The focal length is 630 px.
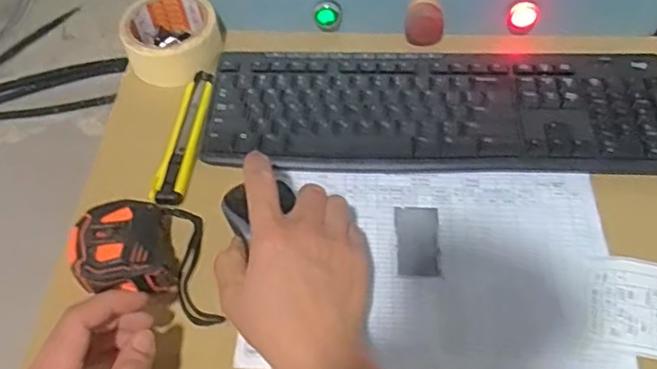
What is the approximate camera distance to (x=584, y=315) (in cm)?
47.8

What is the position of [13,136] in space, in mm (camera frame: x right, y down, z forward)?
(-1033, -156, 2020)

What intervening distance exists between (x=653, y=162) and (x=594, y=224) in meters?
0.080

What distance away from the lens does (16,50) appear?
2227 millimetres

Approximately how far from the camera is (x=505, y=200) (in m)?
0.550

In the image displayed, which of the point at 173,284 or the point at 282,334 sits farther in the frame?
the point at 173,284

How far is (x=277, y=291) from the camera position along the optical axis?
0.405 metres

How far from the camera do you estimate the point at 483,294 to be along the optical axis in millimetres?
498

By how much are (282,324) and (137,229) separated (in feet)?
0.562

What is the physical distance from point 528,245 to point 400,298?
0.380 feet

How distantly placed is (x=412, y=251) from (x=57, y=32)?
2113 millimetres

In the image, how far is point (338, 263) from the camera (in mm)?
419

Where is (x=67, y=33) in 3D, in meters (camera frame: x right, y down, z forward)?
(-0.948, -0.549, 2.241)

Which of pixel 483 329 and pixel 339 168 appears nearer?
pixel 483 329

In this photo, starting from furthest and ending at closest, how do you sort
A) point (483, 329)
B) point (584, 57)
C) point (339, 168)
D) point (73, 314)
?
point (584, 57), point (339, 168), point (483, 329), point (73, 314)

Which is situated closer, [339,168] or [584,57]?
[339,168]

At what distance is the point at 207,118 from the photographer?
59.0 centimetres

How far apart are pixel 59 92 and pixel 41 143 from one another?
8.88 inches

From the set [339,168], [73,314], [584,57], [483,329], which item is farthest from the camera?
[584,57]

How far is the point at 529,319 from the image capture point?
48.0 centimetres

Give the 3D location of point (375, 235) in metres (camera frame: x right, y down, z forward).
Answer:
(0.039, 0.043, 0.531)

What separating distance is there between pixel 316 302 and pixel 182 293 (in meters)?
0.153

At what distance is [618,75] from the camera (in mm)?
603
